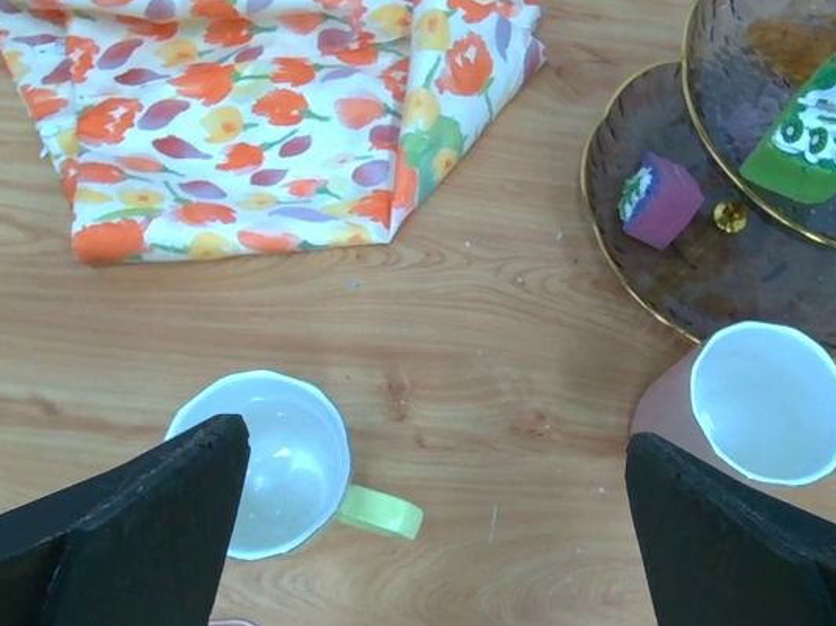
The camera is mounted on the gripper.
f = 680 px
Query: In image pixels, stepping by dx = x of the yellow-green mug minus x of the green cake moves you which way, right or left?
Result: Left.
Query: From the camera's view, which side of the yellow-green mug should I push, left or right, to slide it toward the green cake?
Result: Left.
